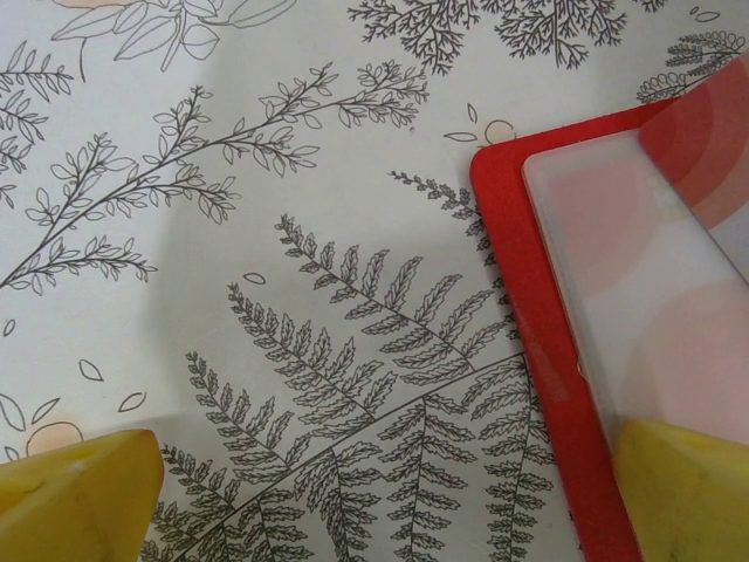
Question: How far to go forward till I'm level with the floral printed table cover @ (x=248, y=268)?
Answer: 0.028 metres

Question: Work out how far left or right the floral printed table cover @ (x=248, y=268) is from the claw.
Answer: 0.032 metres left

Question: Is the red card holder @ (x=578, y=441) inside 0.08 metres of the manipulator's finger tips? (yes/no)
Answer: yes

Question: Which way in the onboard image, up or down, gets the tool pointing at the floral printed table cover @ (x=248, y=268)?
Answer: up

